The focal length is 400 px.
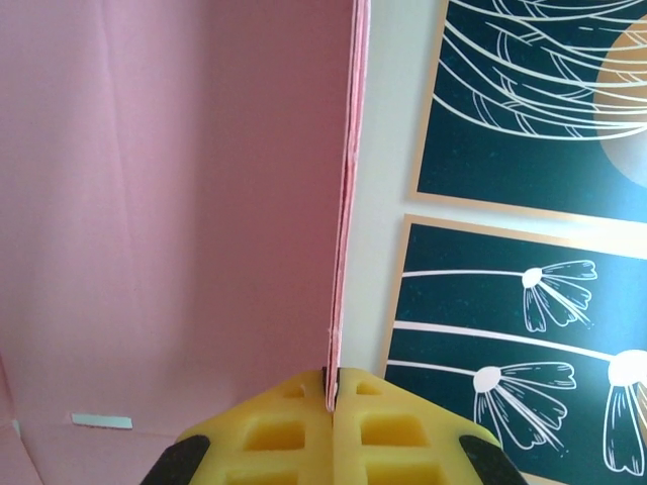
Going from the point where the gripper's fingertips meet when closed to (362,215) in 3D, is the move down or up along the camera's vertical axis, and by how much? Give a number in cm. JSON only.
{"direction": "up", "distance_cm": 7.8}

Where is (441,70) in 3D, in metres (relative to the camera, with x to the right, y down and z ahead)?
(0.158, -0.237, 0.533)

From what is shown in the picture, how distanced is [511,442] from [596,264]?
0.262m

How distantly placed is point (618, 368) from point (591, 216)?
196 millimetres

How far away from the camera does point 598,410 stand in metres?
0.509

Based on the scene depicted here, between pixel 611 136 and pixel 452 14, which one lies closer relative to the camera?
pixel 611 136

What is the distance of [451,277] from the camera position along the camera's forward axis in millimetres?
543

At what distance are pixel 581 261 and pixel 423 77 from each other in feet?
1.041

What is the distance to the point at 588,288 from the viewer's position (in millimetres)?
506

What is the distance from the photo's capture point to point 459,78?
529 mm

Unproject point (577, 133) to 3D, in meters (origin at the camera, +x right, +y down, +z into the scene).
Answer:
(0.322, -0.143, 0.501)

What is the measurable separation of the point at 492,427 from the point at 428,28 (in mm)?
548

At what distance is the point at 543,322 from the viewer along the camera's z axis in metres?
0.520

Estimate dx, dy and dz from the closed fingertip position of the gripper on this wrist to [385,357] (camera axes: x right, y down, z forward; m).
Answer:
(0.087, 0.122, 0.474)

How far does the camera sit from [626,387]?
19.71 inches

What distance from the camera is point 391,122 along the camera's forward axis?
54.9 centimetres

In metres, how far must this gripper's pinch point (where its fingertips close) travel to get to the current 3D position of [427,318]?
0.485

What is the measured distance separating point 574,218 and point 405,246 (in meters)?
0.215

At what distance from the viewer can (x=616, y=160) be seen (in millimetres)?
492

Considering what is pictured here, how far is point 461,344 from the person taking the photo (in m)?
0.544

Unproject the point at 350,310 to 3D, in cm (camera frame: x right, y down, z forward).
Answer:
(3.9, 9.2, 57.3)

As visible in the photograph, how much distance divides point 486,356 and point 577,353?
0.366 feet
